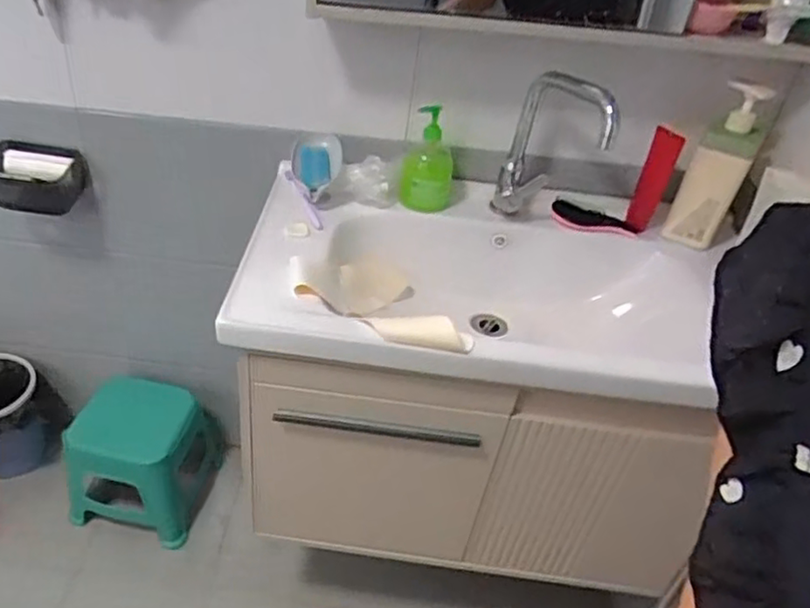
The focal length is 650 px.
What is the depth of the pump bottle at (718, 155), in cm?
96.4
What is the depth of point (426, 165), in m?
0.995
